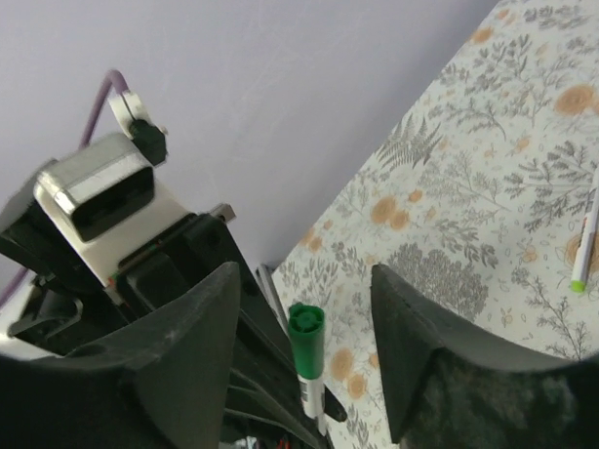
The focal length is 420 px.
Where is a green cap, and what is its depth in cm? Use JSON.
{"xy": [304, 314], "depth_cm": 13.7}
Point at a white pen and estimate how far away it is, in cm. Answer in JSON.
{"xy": [597, 185], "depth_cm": 38.9}
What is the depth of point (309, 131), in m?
0.703
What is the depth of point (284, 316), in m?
0.671
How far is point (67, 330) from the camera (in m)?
0.299
